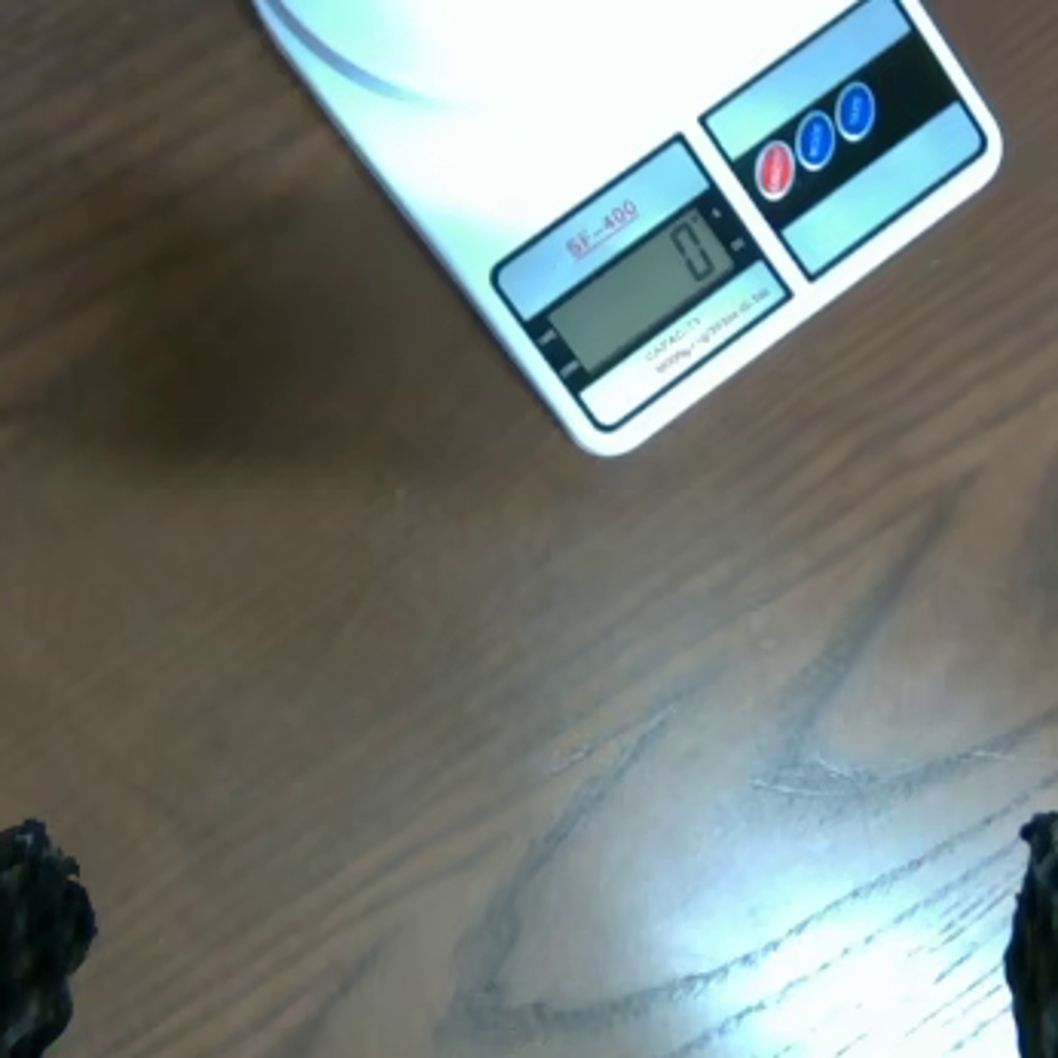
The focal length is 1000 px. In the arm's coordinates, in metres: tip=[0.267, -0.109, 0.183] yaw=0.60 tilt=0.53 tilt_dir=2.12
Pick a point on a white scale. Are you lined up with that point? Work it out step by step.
White scale: pixel (662, 163)
Spot straight below the gripper: (532, 718)
Error right in the image ≈ 0.034 m
Error up in the image ≈ 0.154 m
Image right, in the arm's axes = (cos(yaw), sin(yaw)) = (cos(0.60), sin(0.60)) = (0.825, 0.565)
Image up, in the arm's axes = (-sin(yaw), cos(yaw)) = (-0.565, 0.825)
Move = error right × image right + error up × image up = 0.034 × (0.825, 0.565) + 0.154 × (-0.565, 0.825) = (-0.059, 0.146) m
New position = tip + move = (0.267, -0.109) + (-0.059, 0.146) = (0.208, 0.037) m
Distance to move = √((-0.059)² + 0.146²) = 0.157 m
Lined up (within 0.02 m)? 0.157 ≥ 0.02, so no
